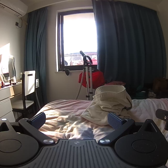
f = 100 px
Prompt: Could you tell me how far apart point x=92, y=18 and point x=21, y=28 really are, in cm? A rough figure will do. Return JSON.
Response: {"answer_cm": 155}

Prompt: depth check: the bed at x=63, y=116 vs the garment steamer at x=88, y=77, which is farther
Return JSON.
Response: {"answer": "garment steamer"}

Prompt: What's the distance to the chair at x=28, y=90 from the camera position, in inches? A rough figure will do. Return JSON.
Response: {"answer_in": 50}

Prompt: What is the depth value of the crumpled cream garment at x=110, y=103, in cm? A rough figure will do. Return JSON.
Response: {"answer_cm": 51}

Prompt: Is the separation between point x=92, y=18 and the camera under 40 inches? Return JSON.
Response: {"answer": false}

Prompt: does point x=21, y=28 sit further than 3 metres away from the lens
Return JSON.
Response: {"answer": false}

